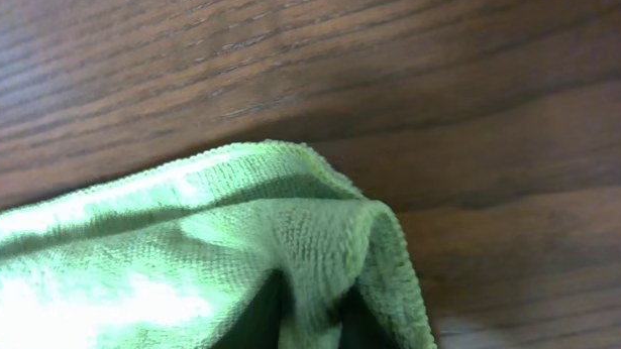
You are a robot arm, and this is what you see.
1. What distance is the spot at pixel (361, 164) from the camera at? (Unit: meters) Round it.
~0.10 meters
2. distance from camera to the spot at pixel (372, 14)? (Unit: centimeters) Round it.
~10 centimeters
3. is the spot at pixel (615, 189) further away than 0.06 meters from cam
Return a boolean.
true
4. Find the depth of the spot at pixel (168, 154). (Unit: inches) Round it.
~5 inches
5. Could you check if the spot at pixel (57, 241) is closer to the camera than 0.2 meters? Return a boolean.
true
